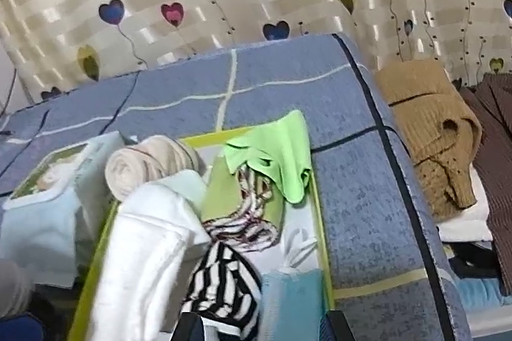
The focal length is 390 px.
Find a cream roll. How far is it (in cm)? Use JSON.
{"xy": [147, 167], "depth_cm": 28.2}
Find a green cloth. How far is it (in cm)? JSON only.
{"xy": [276, 157], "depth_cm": 27.9}
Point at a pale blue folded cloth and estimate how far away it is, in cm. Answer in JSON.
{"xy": [43, 223], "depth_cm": 25.1}
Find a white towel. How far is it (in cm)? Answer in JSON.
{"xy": [141, 274], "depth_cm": 21.5}
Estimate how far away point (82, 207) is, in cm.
26.1
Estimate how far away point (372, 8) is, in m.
0.569
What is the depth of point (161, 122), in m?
0.450
